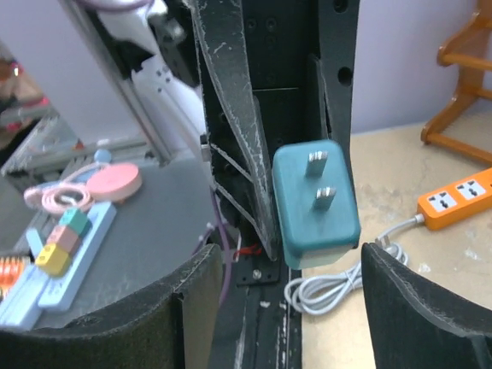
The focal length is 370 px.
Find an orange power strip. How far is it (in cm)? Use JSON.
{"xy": [489, 188], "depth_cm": 56.0}
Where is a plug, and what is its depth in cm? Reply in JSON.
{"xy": [312, 181], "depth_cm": 13.4}
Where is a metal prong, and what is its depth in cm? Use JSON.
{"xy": [317, 157], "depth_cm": 13.1}
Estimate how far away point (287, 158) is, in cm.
13.7
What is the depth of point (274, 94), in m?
0.20
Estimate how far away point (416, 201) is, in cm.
61.6
